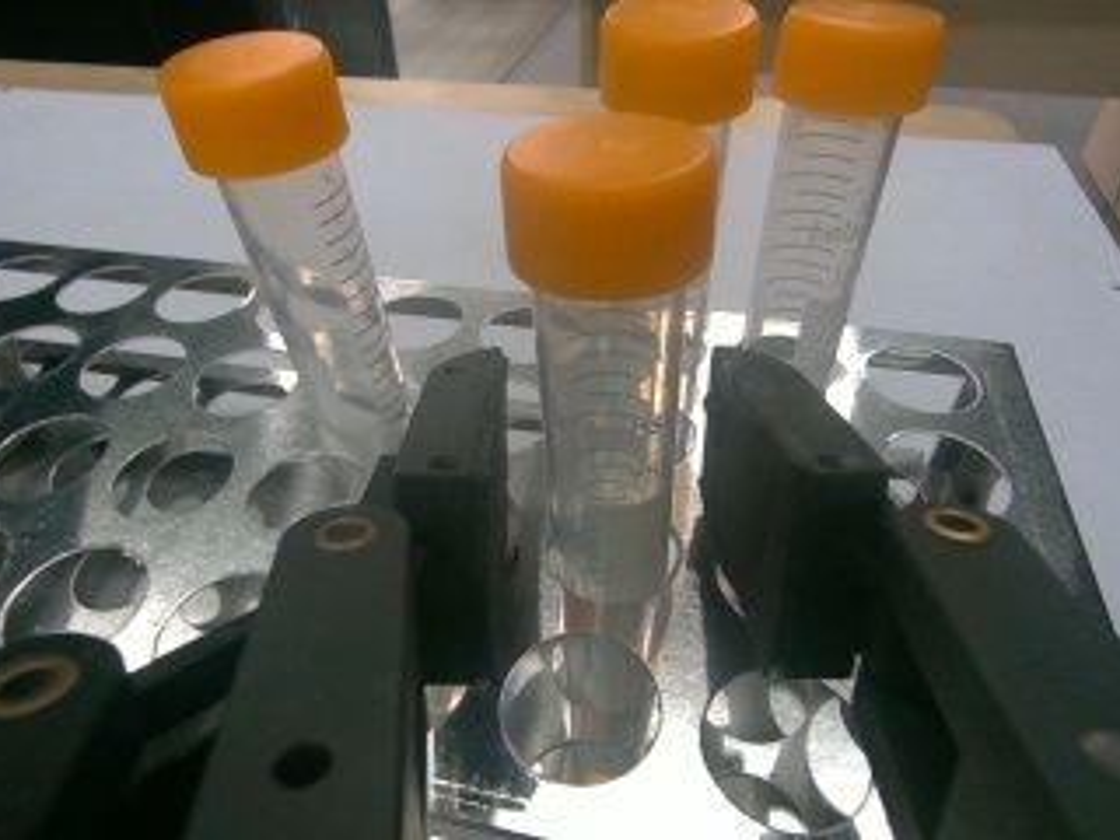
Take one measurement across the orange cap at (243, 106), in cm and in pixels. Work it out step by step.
Real size ≈ 1.9 cm
Edges: (175, 126), (333, 81)
Size in pixels = √((333 − 175)² + (126 − 81)²) = 164 px
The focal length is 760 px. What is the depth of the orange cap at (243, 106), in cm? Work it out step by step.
Distance = focal length × real size / size in pixels = 760 × 1.9 / 164 = 8.8 cm
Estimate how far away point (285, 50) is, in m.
0.09
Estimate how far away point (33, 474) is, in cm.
12.2
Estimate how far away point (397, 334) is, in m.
0.15
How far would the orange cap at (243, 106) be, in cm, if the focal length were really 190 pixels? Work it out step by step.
Distance = focal length × real size / size in pixels = 190 × 1.9 / 164 = 2.2 cm
